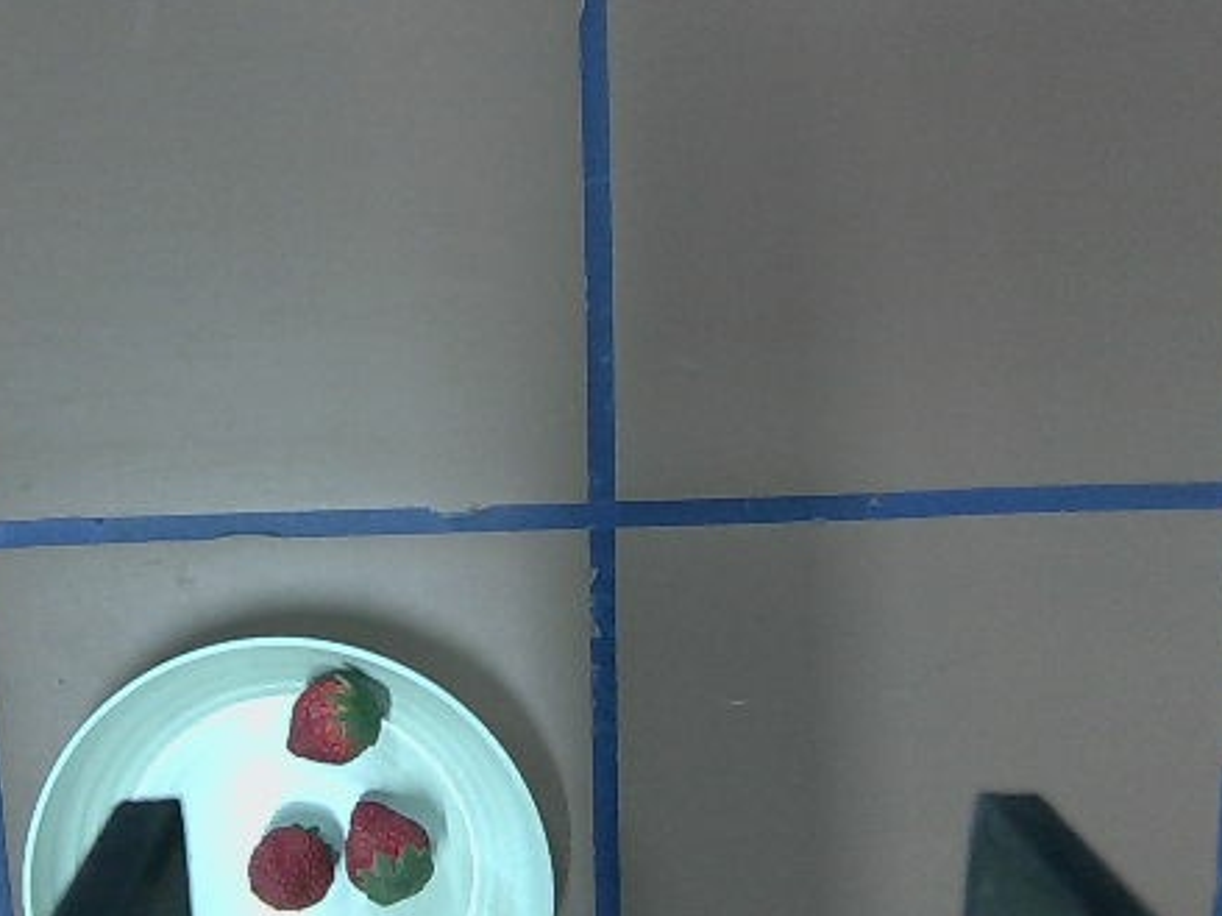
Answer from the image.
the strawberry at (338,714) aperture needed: 3 centimetres
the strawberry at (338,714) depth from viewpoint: 46 centimetres
